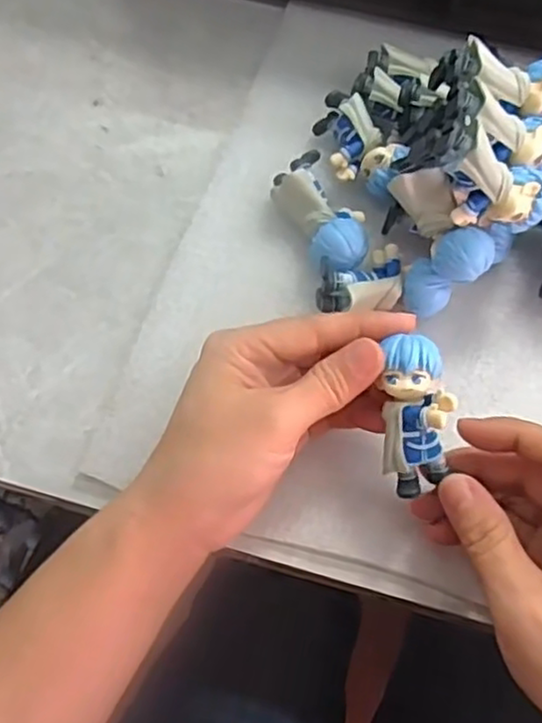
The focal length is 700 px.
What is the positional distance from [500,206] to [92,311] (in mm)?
199

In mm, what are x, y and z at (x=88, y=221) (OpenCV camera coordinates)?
(-97, -75, 370)

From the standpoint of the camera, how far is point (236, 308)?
344 millimetres

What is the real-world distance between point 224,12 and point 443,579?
352mm

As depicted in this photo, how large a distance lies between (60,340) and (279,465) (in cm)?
14.0

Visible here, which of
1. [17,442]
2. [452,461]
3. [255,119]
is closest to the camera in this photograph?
[452,461]

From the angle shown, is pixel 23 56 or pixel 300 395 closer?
pixel 300 395

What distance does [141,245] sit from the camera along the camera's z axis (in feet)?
1.194

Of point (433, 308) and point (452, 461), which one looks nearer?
point (452, 461)

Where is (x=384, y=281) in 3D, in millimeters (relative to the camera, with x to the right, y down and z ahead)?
(54, -38, 327)

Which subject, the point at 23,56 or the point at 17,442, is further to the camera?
the point at 23,56

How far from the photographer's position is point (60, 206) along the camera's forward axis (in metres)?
0.373

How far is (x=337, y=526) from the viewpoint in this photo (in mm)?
306

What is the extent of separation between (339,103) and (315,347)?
0.504ft

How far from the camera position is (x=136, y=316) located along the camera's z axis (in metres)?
0.347

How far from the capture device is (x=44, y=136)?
0.389m

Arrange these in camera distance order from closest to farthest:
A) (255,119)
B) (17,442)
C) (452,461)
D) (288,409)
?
(288,409)
(452,461)
(17,442)
(255,119)

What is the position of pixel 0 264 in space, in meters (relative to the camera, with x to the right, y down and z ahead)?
(-0.138, -0.050, 0.358)

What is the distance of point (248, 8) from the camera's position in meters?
0.427

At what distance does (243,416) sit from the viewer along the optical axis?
0.854ft

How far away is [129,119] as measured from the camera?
1.295 feet

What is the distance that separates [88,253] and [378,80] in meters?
0.178

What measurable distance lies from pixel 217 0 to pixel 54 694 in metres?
0.391
